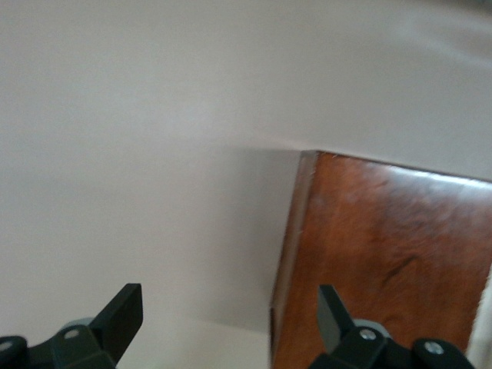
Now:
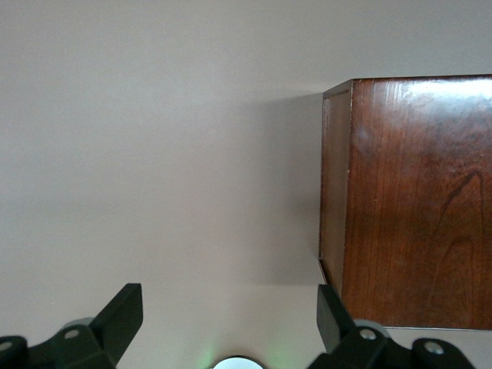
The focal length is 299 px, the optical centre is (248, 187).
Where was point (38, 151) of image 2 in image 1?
[22, 148]
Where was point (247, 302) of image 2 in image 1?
[192, 336]
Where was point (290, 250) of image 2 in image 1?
[245, 292]
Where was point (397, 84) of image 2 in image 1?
[355, 164]
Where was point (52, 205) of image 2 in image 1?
[22, 202]
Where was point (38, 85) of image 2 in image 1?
[38, 87]
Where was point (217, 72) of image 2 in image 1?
[208, 112]
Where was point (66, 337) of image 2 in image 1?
on the gripper
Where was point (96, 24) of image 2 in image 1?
[107, 46]
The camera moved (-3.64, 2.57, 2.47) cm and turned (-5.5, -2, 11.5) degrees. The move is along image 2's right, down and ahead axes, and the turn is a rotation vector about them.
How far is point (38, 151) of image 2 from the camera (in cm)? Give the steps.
In image 1: (22, 148)
Lens distortion: small
Without the rotation = (22, 148) rotated by (5.5, 2, -11.5) degrees = (30, 164)
Shift in y = 164 − 151 = 13 px
Pixels from centre = 164 − 187 = -23 px
Depth = (focal length × move down − pixels from centre × move ahead) / shift = (299 × 2.57 − (-23) × 2.47) / 13 = (768.43 − (-56.81)) / 13 = 825.24 / 13 = 63.5 cm
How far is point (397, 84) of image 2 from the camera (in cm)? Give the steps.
In image 1: (355, 164)
Lens distortion: small
Without the rotation = (355, 164) rotated by (5.5, 2, -11.5) degrees = (359, 112)
Shift in x = 359 − 397 = -38 px
Pixels from centre = 359 − 248 = 111 px
Depth = (focal length × move right − pixels from centre × move ahead) / shift = (299 × (-3.64) − 111 × 2.47) / (-38) = (-1088.36 − 274.17) / (-38) = -1362.53 / (-38) = 35.9 cm
